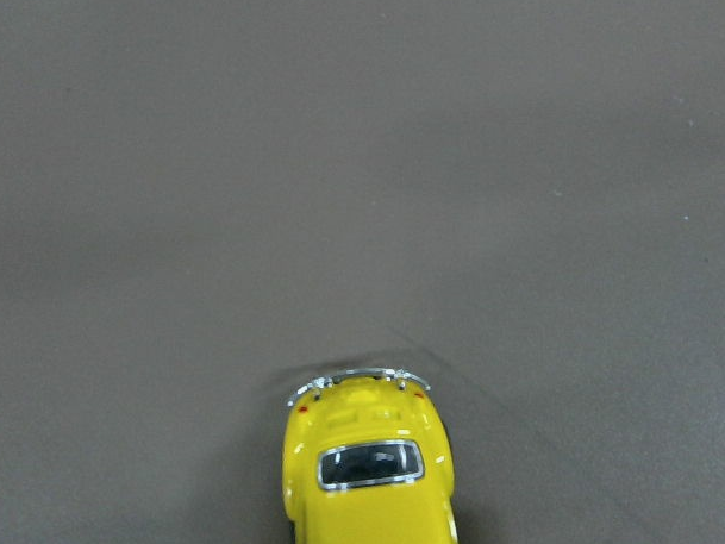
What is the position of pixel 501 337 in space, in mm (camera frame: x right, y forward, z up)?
(46, 180, -22)

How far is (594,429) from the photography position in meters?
0.176

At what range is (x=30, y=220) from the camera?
0.182 m

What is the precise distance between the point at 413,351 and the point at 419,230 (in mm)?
41

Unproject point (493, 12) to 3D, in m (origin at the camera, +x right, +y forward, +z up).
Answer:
(0.049, 0.204, 0.097)

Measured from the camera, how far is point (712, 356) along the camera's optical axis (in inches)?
7.17

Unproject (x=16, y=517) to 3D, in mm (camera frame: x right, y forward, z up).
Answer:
(-103, 164, -73)

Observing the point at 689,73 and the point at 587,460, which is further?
the point at 689,73

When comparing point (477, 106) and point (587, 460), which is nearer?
point (587, 460)

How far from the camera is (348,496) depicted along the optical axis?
0.441 feet

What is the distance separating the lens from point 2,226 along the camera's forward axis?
0.181 m

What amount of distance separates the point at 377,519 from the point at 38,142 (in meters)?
0.164

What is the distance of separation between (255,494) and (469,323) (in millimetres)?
86

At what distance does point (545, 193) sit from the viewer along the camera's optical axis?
7.51 inches

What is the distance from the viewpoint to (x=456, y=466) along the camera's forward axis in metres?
0.172

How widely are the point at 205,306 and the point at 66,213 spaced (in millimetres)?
57

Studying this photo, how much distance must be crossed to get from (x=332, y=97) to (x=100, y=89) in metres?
0.081

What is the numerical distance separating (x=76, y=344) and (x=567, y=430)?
0.158 m

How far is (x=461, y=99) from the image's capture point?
197mm

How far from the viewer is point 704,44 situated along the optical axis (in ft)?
0.674

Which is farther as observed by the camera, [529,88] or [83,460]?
[529,88]
